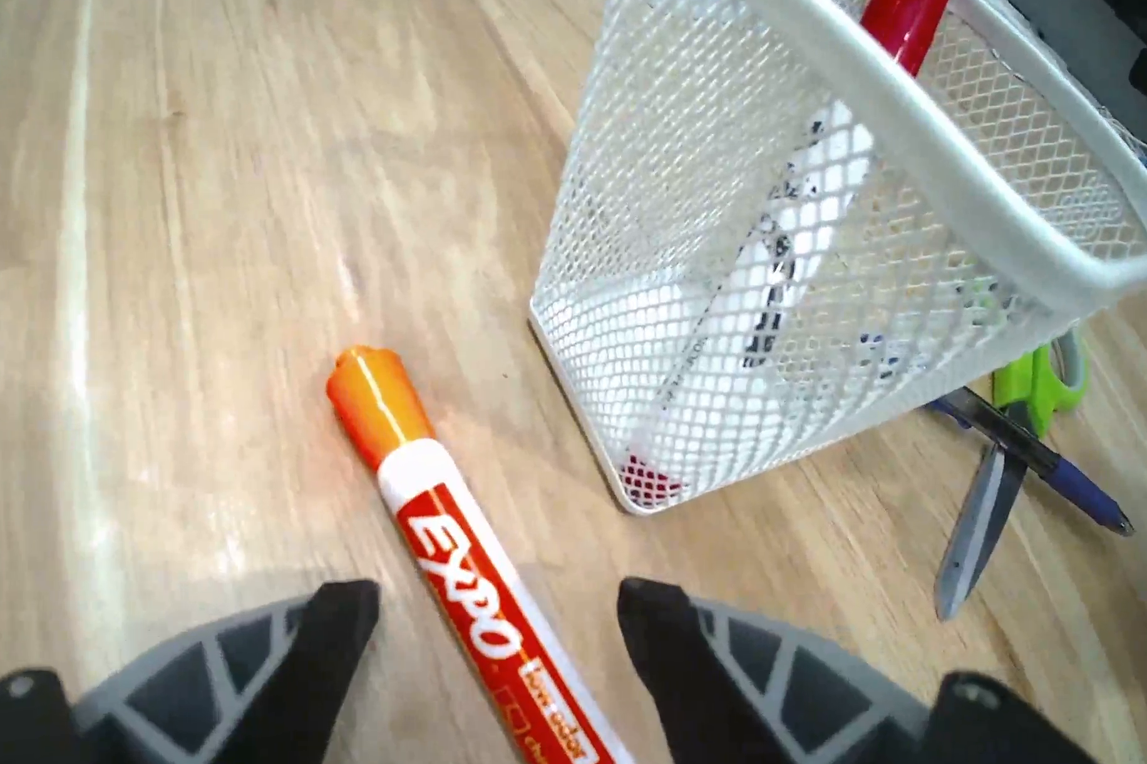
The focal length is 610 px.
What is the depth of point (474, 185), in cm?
19.6
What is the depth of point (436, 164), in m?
0.20
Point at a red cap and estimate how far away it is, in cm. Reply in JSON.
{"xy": [906, 5], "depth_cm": 11.2}
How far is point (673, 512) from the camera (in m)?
0.16
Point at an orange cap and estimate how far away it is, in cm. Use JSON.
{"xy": [372, 393], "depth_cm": 13.3}
